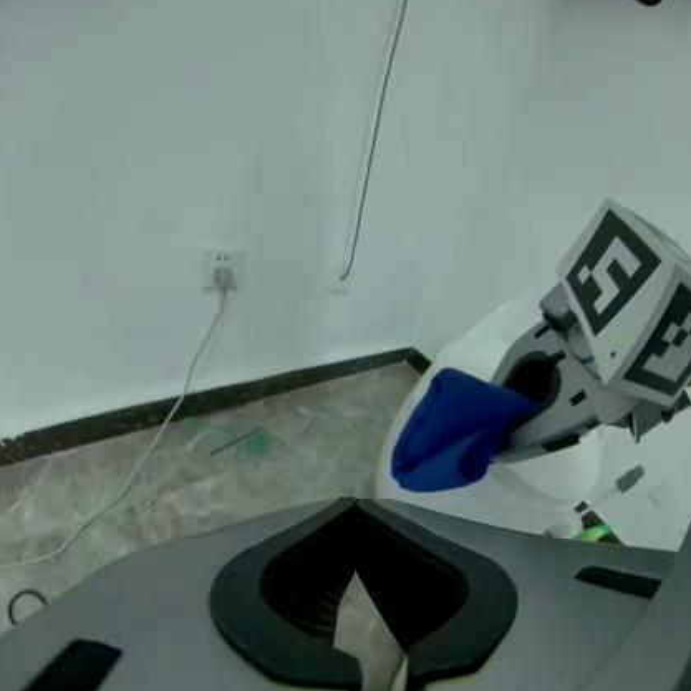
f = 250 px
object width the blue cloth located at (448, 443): 7cm
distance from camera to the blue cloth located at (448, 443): 18cm
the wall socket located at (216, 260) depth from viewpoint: 46cm
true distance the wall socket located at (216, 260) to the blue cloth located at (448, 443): 53cm
